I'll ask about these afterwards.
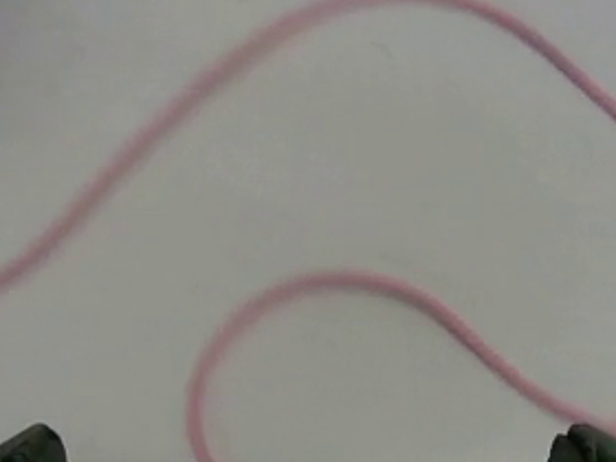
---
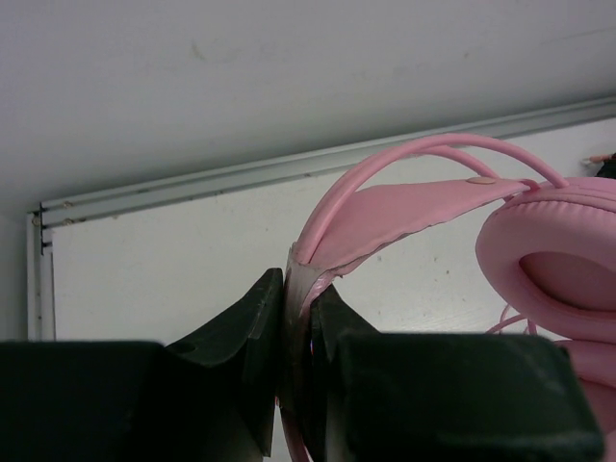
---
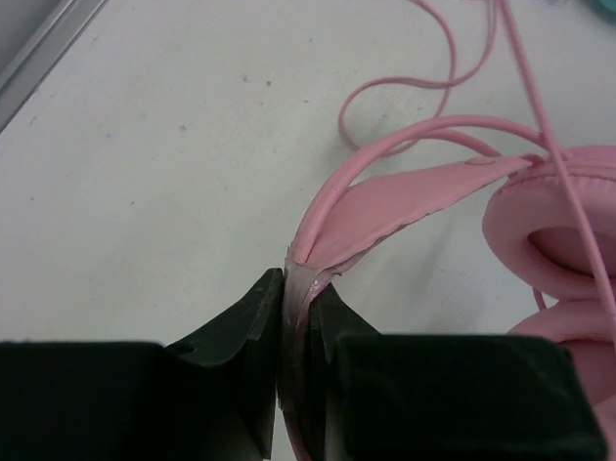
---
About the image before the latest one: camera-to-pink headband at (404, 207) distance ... 13.3 cm
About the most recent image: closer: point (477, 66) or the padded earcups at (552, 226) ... the padded earcups at (552, 226)
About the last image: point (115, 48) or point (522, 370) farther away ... point (115, 48)
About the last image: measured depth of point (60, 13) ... 45.3 cm
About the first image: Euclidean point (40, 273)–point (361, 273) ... 12.1 cm
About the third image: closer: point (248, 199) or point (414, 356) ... point (414, 356)
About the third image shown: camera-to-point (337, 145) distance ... 42.7 cm
